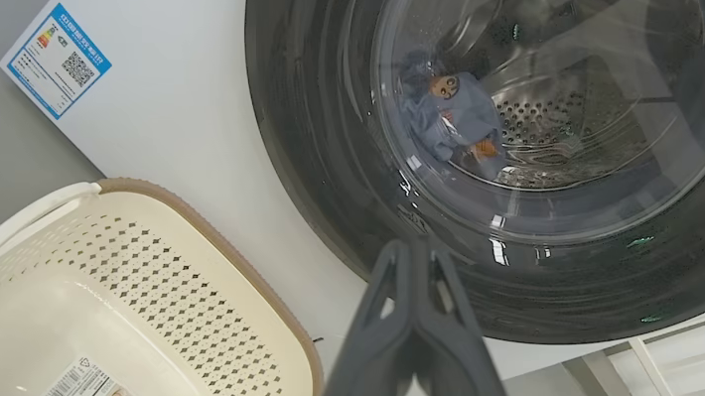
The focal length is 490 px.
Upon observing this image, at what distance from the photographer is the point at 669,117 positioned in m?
0.357

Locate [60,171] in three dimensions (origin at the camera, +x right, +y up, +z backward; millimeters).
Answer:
(-288, 28, -525)

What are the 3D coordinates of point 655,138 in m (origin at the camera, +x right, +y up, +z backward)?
(0.251, 0.048, -0.372)

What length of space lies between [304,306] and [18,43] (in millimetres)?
372

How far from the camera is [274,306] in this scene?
489 millimetres

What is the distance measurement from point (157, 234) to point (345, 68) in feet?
0.753

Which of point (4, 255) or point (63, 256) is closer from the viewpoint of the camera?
point (4, 255)

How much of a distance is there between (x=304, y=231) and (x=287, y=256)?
1.58 inches

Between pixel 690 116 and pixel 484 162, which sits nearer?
pixel 690 116

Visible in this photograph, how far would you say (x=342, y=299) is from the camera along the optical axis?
0.536 metres

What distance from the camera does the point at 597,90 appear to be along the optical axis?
390mm

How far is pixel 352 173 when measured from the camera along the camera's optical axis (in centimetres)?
41.6

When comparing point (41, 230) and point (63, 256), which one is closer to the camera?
point (41, 230)

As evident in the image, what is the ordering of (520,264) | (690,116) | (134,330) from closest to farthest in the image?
(690,116), (520,264), (134,330)

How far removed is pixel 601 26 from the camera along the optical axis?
1.169 feet

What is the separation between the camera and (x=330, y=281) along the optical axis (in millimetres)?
525

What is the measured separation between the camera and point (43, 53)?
1.548 ft

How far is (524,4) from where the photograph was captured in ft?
1.226

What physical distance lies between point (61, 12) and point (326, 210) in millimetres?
286

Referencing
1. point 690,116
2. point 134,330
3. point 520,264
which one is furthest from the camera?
point 134,330

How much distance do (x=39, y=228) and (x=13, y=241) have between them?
0.018 m

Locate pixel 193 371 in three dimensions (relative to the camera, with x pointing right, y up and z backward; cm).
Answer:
(-15.9, -17.6, -53.4)

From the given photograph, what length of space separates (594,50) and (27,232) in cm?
43.5
